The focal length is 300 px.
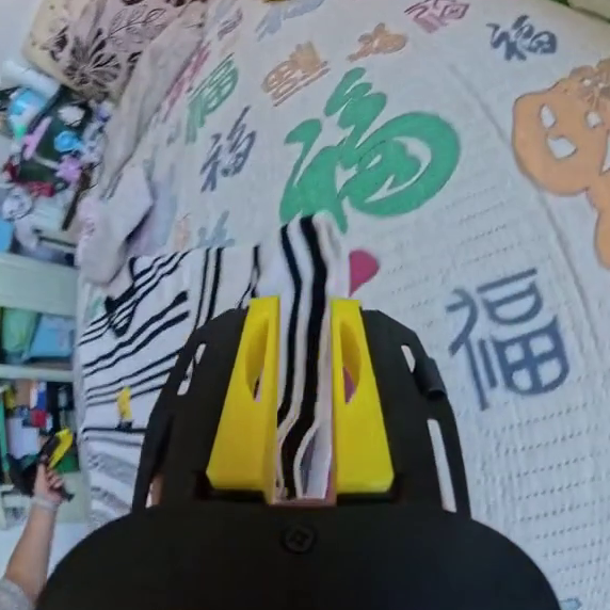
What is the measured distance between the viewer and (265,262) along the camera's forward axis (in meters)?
0.245

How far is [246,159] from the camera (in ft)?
0.960

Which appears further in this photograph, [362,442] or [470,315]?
[470,315]

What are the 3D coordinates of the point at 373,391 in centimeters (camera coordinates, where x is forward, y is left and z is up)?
(7.8, -1.9, -2.3)

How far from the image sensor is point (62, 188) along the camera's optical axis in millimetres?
1163

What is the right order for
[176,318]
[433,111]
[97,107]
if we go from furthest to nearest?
[97,107] > [176,318] > [433,111]

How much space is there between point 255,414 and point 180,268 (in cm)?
31.0

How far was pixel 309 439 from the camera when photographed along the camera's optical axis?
0.189 m

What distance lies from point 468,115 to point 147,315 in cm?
42.4

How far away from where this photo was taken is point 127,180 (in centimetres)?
44.9

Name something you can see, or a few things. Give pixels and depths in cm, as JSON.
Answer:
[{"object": "striped shirt", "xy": [305, 301], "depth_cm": 21.2}]

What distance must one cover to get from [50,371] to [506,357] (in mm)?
2418

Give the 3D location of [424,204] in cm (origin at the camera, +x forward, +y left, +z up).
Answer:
(17.2, -7.4, 6.2)

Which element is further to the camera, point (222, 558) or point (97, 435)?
point (97, 435)

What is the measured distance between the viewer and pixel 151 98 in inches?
22.33

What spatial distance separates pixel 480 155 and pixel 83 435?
0.855 m

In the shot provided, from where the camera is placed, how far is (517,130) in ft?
0.462

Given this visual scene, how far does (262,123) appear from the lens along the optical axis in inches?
11.40
